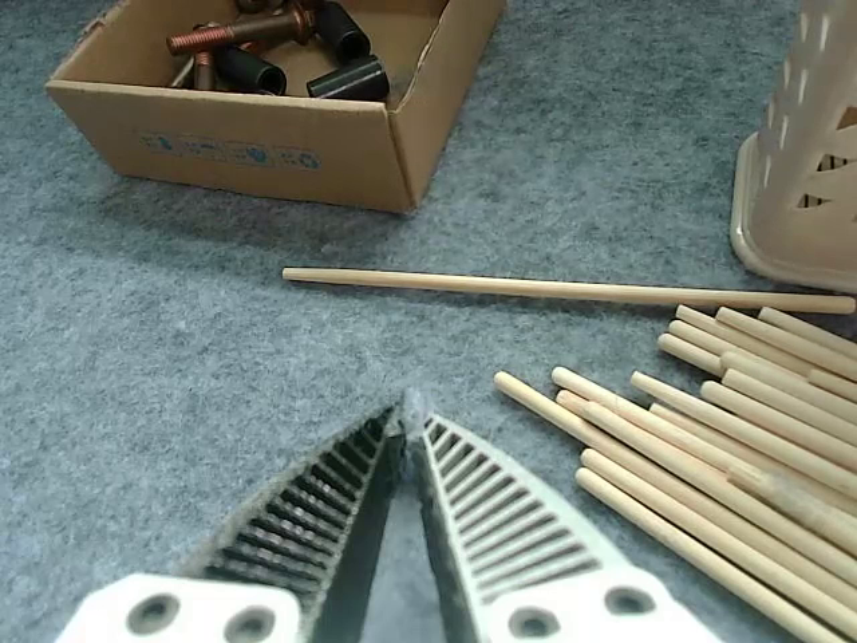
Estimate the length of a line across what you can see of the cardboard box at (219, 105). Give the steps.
True size ≈ 16.7 cm
Edges: (59, 105), (459, 105)
Size in pixels = 459 - 59 = 400 px
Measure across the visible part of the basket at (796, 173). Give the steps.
True size ≈ 7.5 cm
Edges: (794, 42), (794, 281)
Size in pixels = 281 - 42 = 239 px
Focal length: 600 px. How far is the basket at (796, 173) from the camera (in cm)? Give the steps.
Depth = focal length · true size / size in pixels = 600 · 7.5 / 239 = 18.8 cm
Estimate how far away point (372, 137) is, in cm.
21.1
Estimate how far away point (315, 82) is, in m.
0.270
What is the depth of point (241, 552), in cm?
8.6
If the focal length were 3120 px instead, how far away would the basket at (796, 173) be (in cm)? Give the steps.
Depth = focal length · true size / size in pixels = 3120 · 7.5 / 239 = 97.9 cm
